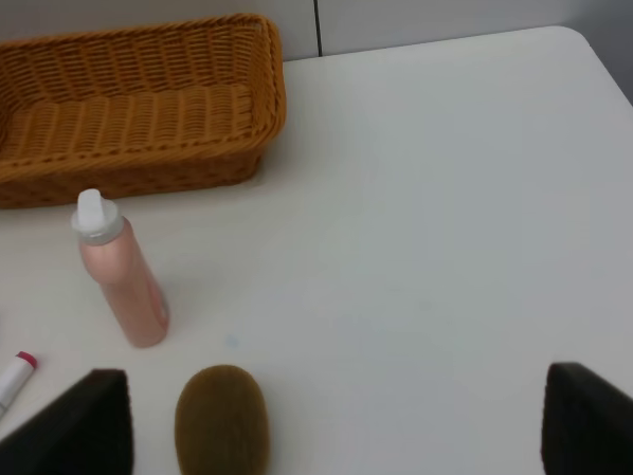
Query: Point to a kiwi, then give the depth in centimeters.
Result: (220, 423), 36.6 centimeters
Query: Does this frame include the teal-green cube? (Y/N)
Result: N
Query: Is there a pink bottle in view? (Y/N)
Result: Y
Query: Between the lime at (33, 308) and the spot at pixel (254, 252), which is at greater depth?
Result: not found
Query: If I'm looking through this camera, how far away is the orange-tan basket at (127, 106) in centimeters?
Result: about 62.7 centimeters
